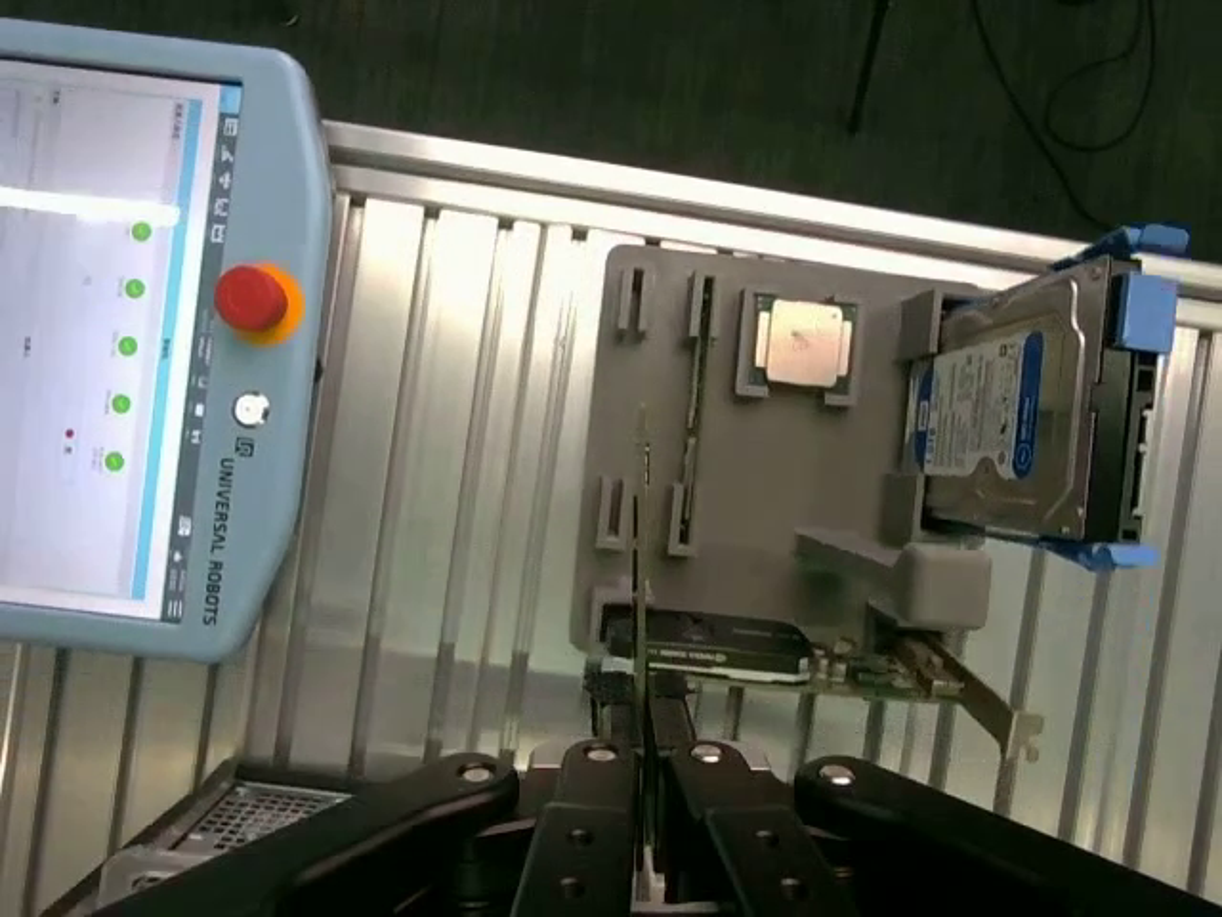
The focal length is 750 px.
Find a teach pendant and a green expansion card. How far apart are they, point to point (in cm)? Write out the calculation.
Teach pendant: pixel (115, 325), depth ≈ 36.0 cm
Green expansion card: pixel (764, 660), depth ≈ 32.8 cm
Offset in the image plane ≈ 34.2 cm
Depth offset = 36.0 − 32.8 = 3.2 cm
Straight-line distance = √(offset in the image plane² + depth offset²) = √(34.2² + 3.2²) = 34.3 cm
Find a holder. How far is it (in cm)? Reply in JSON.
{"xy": [764, 518], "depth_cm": 40.0}
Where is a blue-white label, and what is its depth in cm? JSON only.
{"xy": [1032, 402], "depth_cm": 28.9}
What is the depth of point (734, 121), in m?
1.250
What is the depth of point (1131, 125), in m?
1.298
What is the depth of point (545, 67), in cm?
123.2
